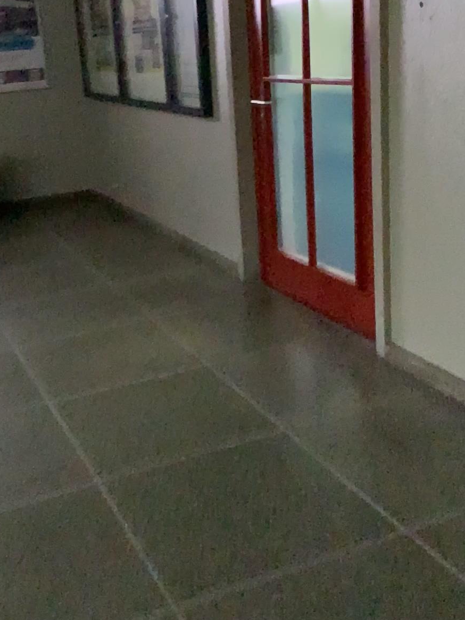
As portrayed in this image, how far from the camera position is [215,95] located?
15.1ft

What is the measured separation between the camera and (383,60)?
316 cm

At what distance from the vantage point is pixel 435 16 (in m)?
2.88

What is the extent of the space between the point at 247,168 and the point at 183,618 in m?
2.73

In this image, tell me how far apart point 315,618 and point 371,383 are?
1344 millimetres

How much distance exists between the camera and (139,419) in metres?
3.17

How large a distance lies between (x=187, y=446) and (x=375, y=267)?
1.16 meters

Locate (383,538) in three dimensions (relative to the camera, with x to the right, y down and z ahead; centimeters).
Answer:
(41, 62, 239)

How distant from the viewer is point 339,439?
9.63ft

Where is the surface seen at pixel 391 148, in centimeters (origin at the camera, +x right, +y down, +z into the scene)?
(61, -62, 325)

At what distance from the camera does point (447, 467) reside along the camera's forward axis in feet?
8.94

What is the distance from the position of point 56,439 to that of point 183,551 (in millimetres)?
853

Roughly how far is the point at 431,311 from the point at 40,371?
64.7 inches

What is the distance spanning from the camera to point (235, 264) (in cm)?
465

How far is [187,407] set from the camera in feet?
10.6

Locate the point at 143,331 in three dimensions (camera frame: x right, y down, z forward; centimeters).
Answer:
(-42, 10, 402)

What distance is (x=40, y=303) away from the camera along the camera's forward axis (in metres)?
4.50
